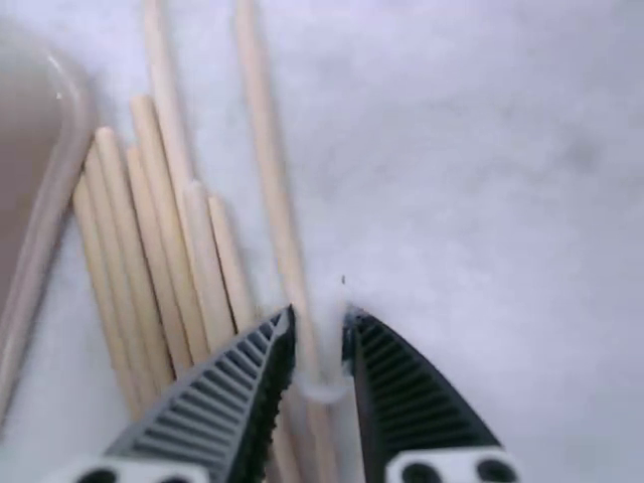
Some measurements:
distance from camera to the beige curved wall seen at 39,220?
132 millimeters from the camera.
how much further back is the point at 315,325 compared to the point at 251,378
The point at 315,325 is 24 millimeters farther back.
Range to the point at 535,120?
106 millimeters or so.
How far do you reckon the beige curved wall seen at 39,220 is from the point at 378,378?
Just about 106 millimeters.
